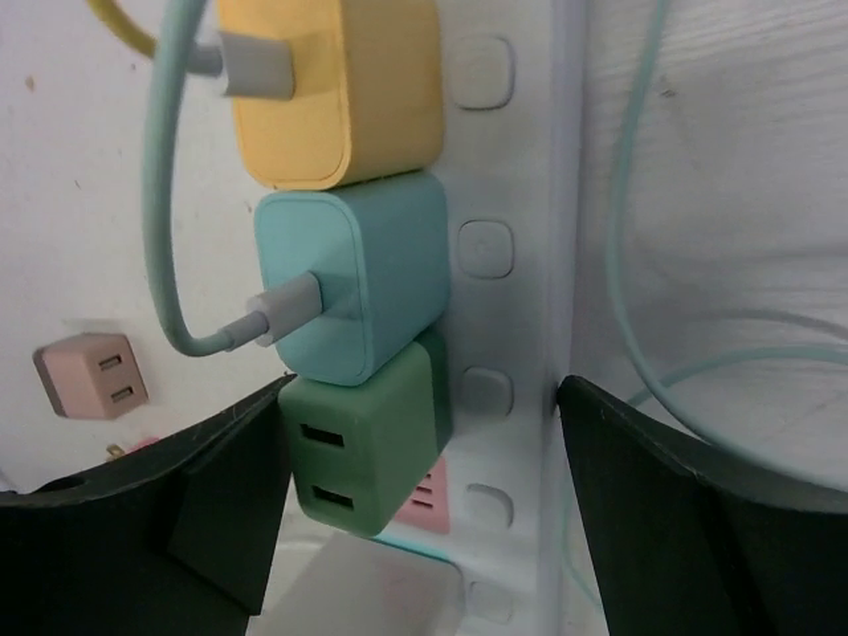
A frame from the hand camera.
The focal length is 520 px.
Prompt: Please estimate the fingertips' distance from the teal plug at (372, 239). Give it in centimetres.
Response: 5.6 centimetres.

